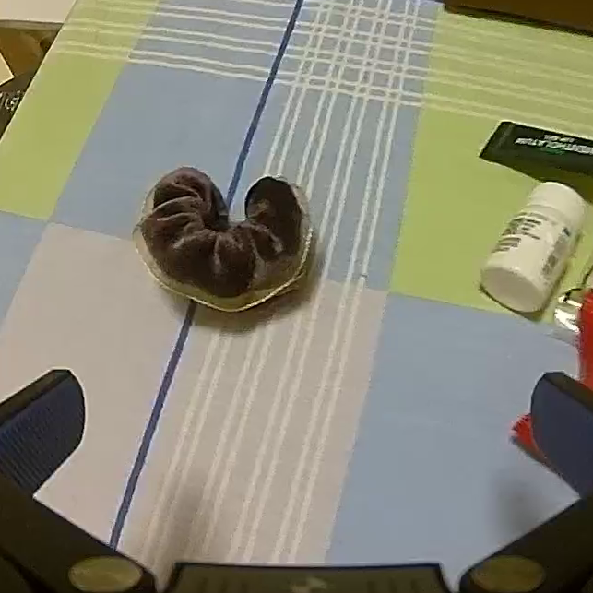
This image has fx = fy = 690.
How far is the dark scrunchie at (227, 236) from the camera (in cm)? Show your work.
Physical size ~ 6.3 cm
Edge pixels: (135, 231), (312, 252)
Size in pixels = sqrt((312 - 135)**2 + (252 - 231)**2) = 178 px
Depth = focal length * physical size / size in pixels = 690 * 6.3 / 178 = 24.4 cm
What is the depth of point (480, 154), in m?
0.301
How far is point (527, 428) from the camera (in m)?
0.220
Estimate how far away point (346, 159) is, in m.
0.302
